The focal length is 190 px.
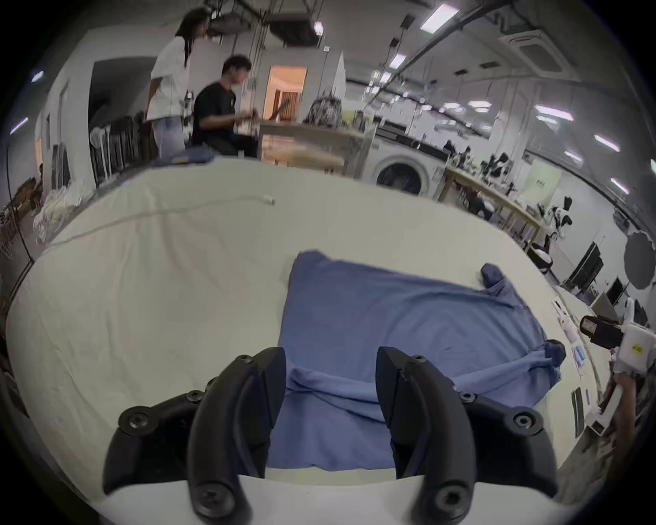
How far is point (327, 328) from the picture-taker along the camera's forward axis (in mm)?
262

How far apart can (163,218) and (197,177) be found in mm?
278

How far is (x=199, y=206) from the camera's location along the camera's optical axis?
40.9cm

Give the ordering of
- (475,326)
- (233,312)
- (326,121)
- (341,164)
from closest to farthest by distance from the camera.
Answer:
(233,312) → (475,326) → (326,121) → (341,164)

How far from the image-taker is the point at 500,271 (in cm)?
38.0

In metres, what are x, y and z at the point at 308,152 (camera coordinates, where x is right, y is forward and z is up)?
(-0.184, 1.593, 1.009)

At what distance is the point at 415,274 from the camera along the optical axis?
38.7cm

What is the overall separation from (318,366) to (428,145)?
1.473 metres

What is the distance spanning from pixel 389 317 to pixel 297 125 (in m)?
1.439

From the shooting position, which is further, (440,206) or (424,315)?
(440,206)

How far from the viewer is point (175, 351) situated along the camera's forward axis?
0.177m

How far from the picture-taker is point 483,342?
27.9cm

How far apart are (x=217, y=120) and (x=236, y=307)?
1.501 m

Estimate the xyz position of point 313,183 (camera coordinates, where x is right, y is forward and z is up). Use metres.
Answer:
(-0.054, 0.662, 0.287)

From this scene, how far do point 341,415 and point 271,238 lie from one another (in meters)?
0.326

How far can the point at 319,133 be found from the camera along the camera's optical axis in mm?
1214

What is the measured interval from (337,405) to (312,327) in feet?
0.359

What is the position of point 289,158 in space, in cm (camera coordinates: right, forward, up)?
(-32.1, 145.2, 87.4)

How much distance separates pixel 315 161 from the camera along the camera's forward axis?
147.7 cm

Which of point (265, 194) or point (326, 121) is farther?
point (326, 121)

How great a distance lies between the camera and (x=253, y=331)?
0.761ft

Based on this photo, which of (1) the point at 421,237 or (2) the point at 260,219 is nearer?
(2) the point at 260,219

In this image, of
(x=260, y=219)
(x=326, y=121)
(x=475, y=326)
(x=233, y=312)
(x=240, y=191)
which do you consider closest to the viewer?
(x=233, y=312)
